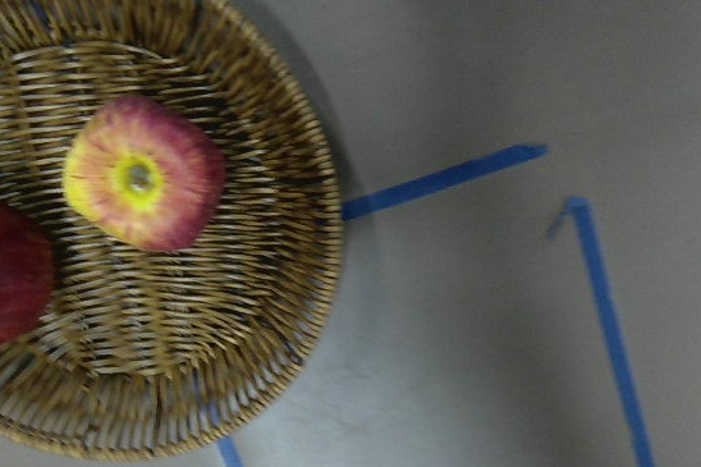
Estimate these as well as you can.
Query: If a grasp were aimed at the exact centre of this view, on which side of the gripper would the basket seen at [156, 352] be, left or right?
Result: left
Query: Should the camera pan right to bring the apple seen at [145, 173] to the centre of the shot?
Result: no
